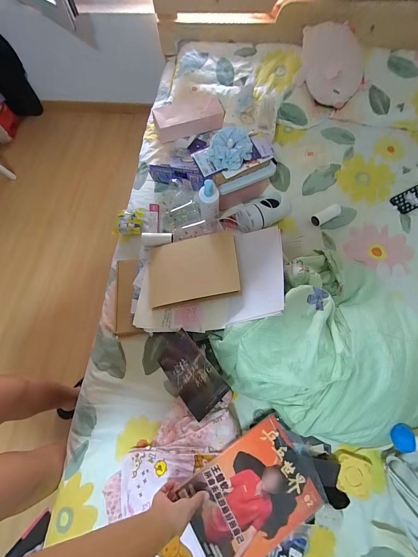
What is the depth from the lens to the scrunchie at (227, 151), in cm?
81.0
